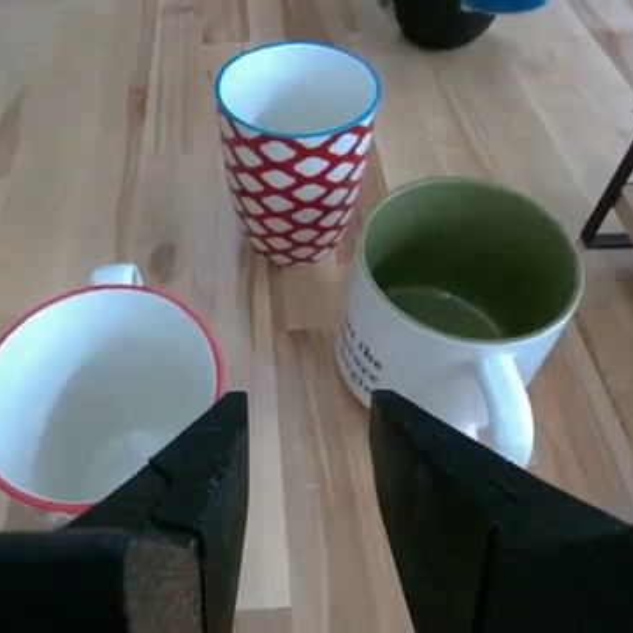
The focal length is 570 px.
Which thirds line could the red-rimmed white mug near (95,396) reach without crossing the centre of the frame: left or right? left
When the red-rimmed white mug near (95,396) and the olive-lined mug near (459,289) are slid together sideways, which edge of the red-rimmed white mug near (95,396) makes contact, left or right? right
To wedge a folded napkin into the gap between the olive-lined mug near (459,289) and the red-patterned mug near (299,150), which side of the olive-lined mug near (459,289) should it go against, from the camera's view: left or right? left
